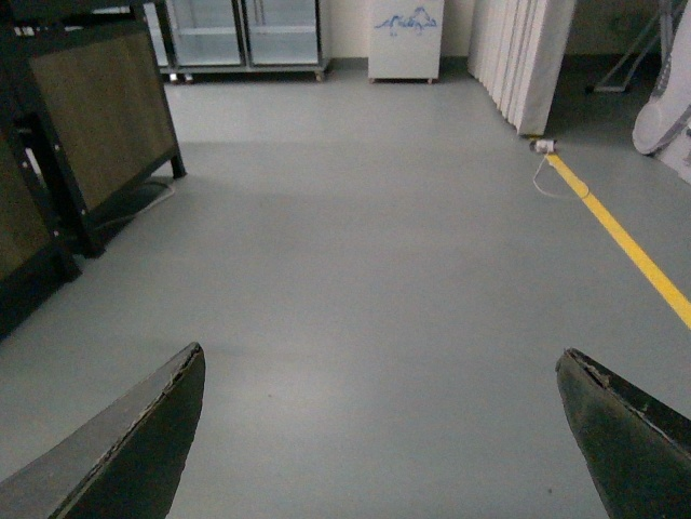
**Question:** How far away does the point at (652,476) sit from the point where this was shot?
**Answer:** 7.3 cm

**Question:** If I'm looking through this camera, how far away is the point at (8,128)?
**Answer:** 104.3 cm

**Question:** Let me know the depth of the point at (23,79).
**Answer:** 107.8 cm

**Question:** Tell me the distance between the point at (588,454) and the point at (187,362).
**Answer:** 8.6 cm

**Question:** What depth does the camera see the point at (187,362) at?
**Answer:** 8.9 cm

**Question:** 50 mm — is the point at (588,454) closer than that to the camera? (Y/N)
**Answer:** N

